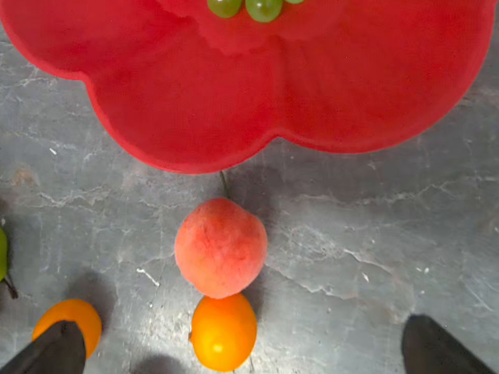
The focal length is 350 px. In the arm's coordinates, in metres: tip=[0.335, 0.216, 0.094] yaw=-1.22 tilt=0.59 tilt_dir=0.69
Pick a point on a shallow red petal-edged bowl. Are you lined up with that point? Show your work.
Shallow red petal-edged bowl: pixel (342, 78)
Where the gripper would land: (282, 261)
Error right in the image ≈ 0.031 m
Error up in the image ≈ 0.081 m
Image right, in the arm's axes = (cos(yaw), sin(yaw)) = (cos(-1.22), sin(-1.22)) = (0.344, -0.939)
Image up, in the arm's axes = (-sin(yaw), cos(yaw)) = (0.939, 0.344)
Move = error right × image right + error up × image up = 0.031 × (0.344, -0.939) + 0.081 × (0.939, 0.344) = (0.087, -0.001) m
Goal = tip + move = (0.335, 0.216) + (0.087, -0.001) = (0.422, 0.215) m
Distance to move = √(0.087² + (-0.001)²) = 0.087 m
Lined up (within 0.02 m)? 0.087 ≥ 0.02, so no
